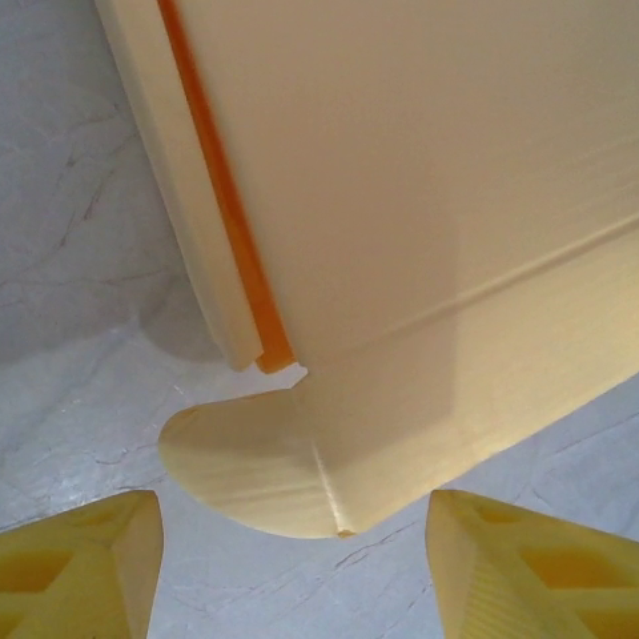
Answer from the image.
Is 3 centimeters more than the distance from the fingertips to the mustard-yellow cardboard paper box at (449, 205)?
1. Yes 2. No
2. No
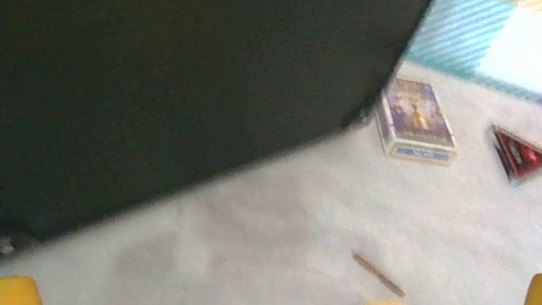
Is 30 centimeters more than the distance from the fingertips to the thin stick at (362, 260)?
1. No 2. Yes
2. Yes
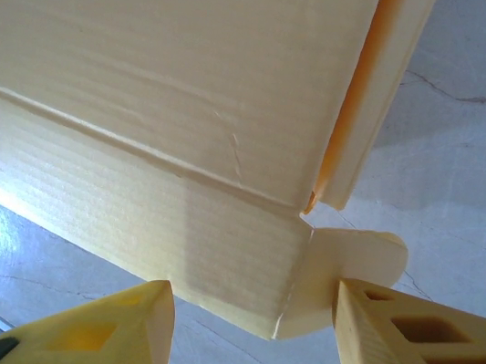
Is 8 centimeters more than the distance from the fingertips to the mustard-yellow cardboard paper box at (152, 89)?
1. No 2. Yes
2. Yes
